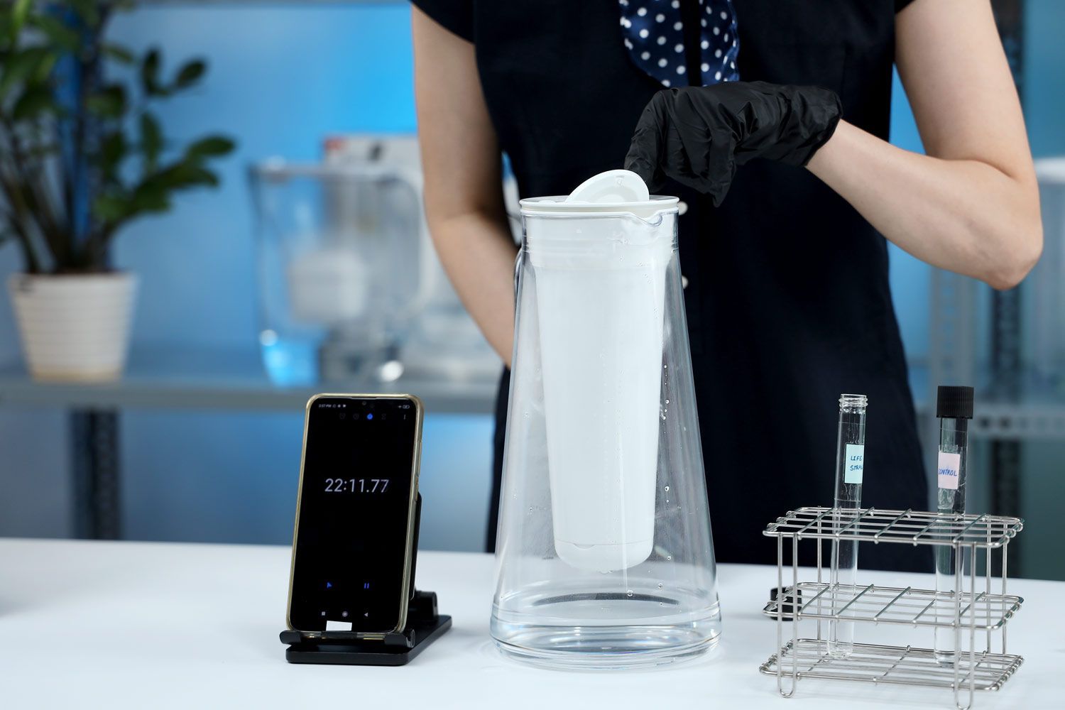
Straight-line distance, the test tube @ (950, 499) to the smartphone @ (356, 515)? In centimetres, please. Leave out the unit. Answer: 39
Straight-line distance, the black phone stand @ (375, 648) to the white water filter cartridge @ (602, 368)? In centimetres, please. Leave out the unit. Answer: 24
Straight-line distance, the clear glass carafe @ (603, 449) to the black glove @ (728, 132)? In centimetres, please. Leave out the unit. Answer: 31
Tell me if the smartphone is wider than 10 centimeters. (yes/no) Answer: no
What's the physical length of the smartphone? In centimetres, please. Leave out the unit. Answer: 16
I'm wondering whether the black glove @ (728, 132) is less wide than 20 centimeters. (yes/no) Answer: yes
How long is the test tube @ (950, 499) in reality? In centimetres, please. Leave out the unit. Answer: 17
